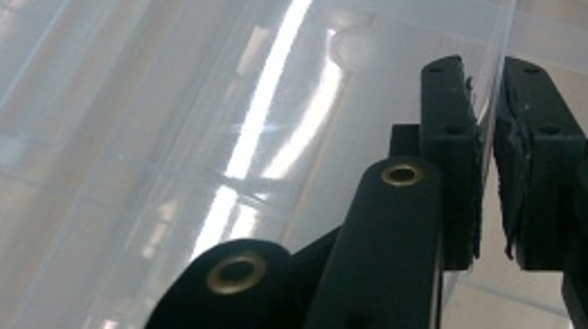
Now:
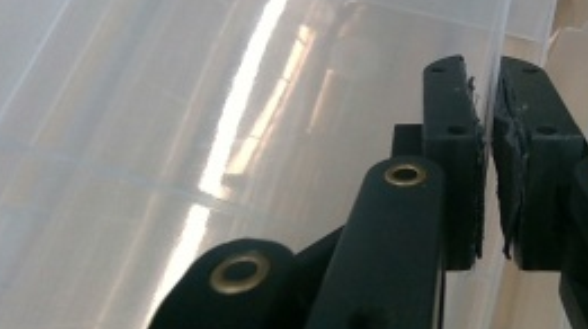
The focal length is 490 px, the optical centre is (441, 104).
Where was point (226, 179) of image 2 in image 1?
hidden
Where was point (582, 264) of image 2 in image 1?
on the gripper
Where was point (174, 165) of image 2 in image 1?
hidden
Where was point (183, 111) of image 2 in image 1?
hidden
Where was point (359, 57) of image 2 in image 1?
hidden
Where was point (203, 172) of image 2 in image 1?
hidden
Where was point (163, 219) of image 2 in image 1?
hidden
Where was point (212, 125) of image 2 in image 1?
hidden
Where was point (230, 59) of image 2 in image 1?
hidden
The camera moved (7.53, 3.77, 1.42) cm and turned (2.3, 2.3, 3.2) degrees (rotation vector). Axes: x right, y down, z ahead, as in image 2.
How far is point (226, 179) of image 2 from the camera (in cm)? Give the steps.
Same point in image 1: hidden, so can't triangulate
Estimated depth ≈ 19.9 cm
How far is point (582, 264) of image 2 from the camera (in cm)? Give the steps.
Same point in image 1: it moves with the camera, so can't triangulate
Estimated depth ≈ 7.4 cm
